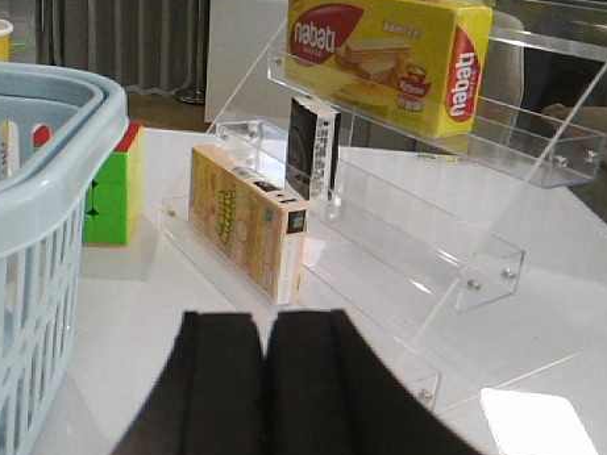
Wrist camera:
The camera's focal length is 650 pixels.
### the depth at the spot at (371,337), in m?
The camera is 0.484 metres from the spot at (371,337).

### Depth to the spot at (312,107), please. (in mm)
501 millimetres from the camera.

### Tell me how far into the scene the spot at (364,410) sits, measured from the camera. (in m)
About 0.084 metres.

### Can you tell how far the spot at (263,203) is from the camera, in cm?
48.8 centimetres or so.

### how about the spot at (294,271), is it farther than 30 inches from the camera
No

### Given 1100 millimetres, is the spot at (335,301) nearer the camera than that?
Yes

